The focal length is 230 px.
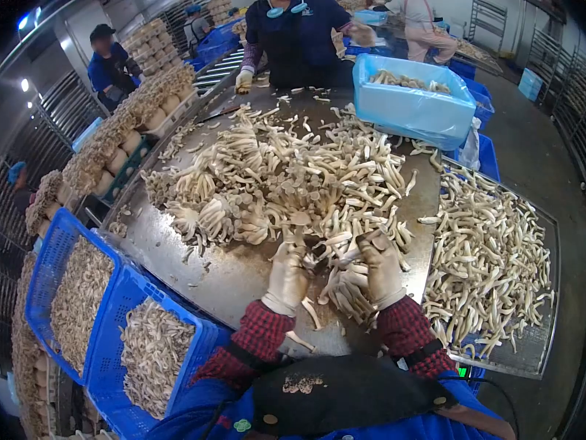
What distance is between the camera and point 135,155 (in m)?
1.012

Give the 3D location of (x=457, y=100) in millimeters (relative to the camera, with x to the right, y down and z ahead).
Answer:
(511, -385, 498)

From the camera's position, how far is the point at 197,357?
0.445 m

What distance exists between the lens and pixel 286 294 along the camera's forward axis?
0.366 metres

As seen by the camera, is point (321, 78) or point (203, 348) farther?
point (321, 78)

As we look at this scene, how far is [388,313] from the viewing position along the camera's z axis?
337 mm

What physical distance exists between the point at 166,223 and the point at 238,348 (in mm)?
664

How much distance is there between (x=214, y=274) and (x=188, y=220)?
0.664 feet

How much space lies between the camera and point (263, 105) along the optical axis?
1.076 meters

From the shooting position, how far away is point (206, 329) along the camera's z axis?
485 millimetres

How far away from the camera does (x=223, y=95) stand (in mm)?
1277

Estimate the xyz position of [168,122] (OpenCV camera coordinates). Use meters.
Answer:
(-0.754, -0.593, 1.122)

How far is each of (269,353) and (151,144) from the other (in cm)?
124.4

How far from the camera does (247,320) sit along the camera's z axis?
364 millimetres

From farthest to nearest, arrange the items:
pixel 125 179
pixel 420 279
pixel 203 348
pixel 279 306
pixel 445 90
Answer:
pixel 125 179
pixel 445 90
pixel 420 279
pixel 203 348
pixel 279 306

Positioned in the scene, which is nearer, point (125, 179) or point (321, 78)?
point (125, 179)

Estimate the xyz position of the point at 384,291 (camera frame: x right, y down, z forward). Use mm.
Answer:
(155, 120, 347)

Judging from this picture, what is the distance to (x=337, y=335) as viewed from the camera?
502 mm

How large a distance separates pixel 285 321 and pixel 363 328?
253 mm

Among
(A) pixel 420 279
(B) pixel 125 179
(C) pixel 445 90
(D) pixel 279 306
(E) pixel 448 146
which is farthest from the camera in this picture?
(B) pixel 125 179

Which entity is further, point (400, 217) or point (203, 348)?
point (400, 217)

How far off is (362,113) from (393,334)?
662 millimetres

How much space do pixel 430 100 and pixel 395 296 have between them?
0.605 metres
